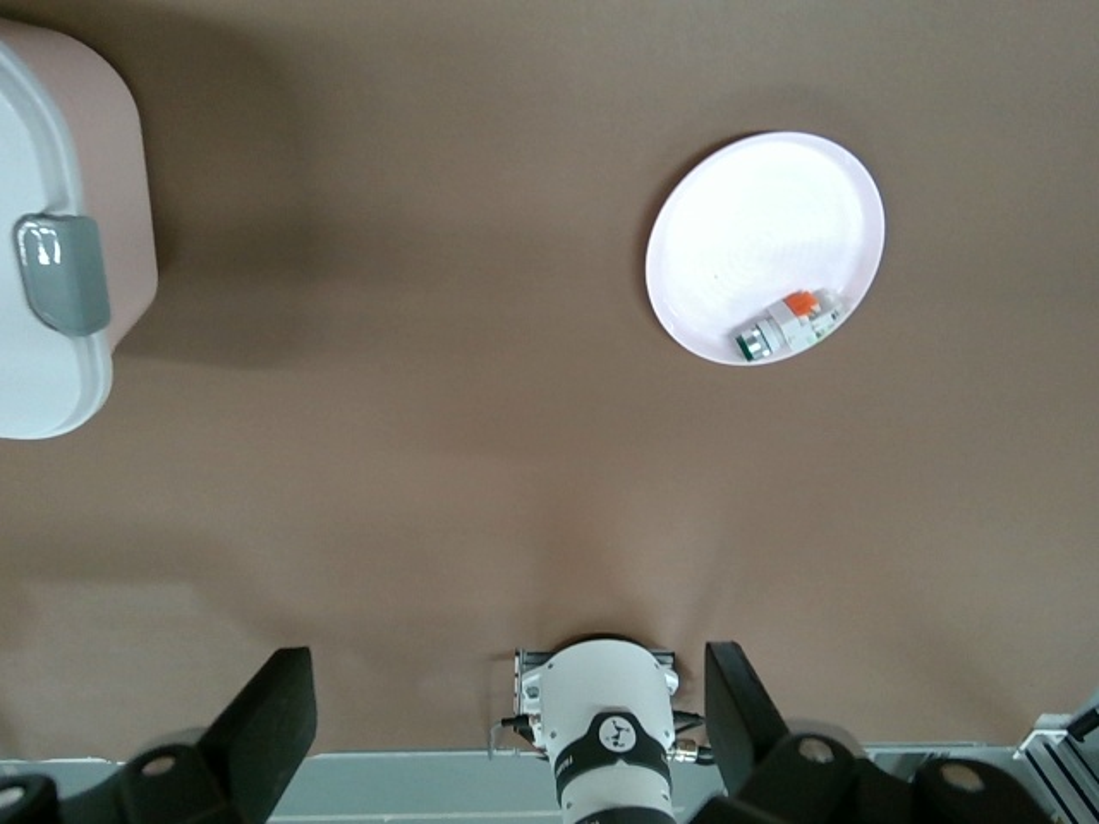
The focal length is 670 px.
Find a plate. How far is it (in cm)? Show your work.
Pixel: (777, 215)
Endpoints: (675, 339), (856, 158)
Size in pixels = sqrt((856 - 675)^2 + (339 - 158)^2) = 256 px
True size: about 18.6 cm
Distance = focal length * true size / size in pixels = 670 * 18.6 / 256 = 48.7 cm
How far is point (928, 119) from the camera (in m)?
0.480
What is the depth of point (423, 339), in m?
0.551
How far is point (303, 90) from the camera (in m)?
0.448
